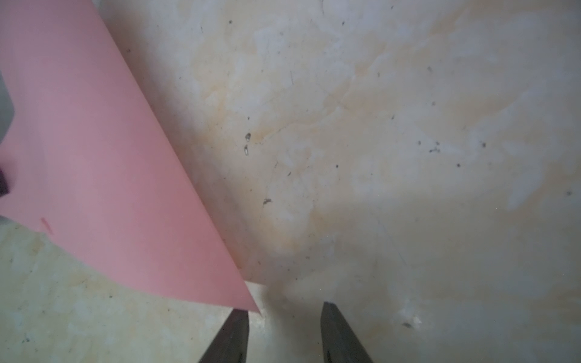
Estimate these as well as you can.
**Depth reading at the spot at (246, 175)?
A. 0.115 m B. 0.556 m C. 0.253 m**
A.

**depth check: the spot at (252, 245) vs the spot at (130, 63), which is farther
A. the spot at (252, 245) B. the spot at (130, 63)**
B.

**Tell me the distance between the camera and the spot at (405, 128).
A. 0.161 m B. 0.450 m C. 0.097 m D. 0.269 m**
C.

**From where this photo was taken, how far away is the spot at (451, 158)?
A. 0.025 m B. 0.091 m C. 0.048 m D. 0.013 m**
B.

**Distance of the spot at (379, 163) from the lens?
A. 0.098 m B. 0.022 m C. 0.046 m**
A.

